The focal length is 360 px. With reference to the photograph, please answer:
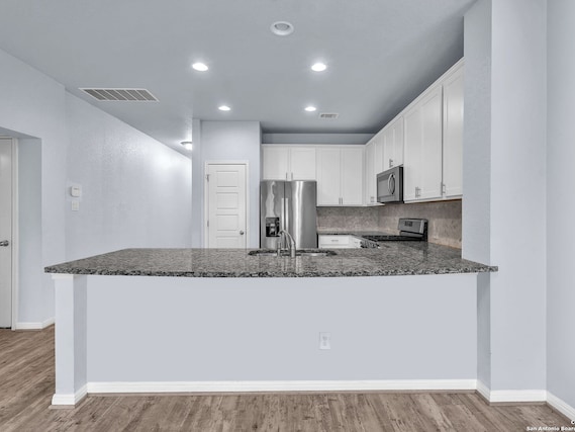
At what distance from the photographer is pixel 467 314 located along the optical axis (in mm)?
2390

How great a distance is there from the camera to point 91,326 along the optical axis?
2384 millimetres

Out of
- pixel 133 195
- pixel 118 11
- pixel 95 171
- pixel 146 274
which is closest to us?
pixel 146 274

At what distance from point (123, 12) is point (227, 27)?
696 mm

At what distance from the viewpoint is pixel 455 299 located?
239 centimetres

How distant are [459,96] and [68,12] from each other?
276 centimetres

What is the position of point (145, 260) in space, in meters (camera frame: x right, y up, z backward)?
(-0.94, -0.29, -2.39)

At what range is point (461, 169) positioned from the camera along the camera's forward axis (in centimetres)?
254

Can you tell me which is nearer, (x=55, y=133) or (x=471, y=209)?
(x=471, y=209)

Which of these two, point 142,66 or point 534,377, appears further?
point 142,66

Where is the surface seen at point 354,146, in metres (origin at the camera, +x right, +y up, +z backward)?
(1.02, 1.06, -5.53)

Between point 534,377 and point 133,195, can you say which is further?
point 133,195

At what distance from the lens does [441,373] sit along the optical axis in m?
2.39

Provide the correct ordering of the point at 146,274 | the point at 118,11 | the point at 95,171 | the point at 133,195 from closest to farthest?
the point at 146,274, the point at 118,11, the point at 95,171, the point at 133,195

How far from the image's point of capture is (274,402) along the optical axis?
7.40ft

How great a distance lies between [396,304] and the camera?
94.0 inches

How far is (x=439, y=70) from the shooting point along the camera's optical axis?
11.1ft

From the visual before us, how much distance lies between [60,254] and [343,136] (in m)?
4.23

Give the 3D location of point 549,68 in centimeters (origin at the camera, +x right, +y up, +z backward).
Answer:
(156, 88, -216)

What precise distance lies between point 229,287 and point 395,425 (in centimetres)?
125

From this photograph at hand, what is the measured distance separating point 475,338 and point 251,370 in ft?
4.89

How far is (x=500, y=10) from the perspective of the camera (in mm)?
2171

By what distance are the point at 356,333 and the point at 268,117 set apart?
135 inches
